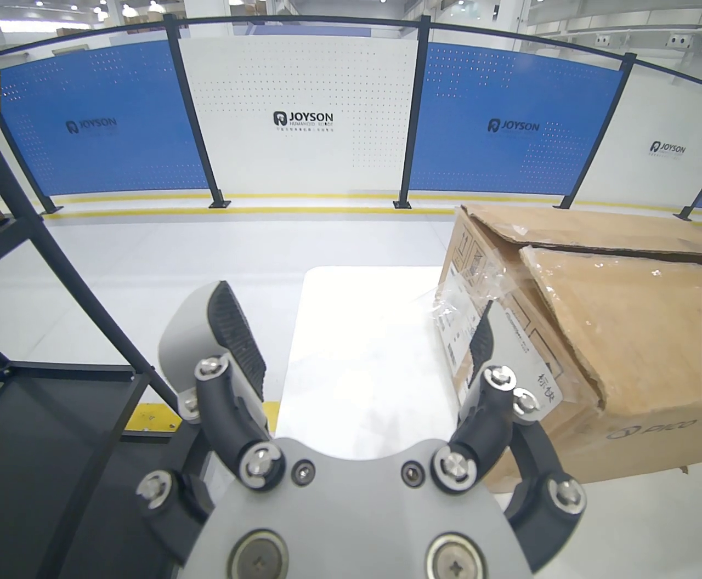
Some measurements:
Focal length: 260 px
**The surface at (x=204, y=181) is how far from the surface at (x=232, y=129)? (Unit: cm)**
Approximately 46.0 cm.

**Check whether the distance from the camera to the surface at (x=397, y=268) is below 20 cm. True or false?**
False

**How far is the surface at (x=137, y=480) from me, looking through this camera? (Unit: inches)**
Roughly 24.4 in.

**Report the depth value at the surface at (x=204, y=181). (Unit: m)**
1.955 m or so.

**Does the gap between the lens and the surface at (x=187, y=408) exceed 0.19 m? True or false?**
False

